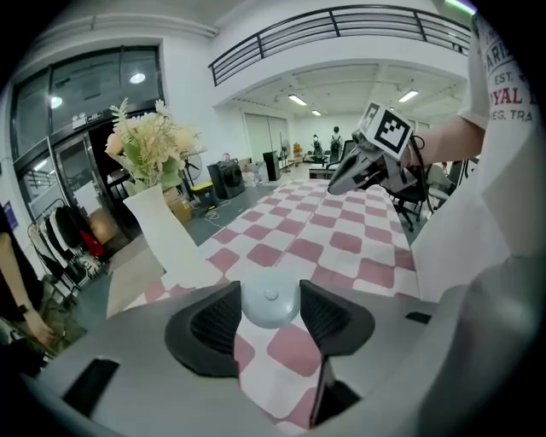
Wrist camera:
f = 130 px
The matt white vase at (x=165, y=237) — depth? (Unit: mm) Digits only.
203

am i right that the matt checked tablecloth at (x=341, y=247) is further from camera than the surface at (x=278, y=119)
No.

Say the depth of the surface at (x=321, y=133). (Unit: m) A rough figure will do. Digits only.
5.07

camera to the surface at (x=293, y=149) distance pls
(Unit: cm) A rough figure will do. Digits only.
598

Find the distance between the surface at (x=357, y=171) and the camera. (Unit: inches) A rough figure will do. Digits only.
8

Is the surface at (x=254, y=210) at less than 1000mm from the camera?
Yes.

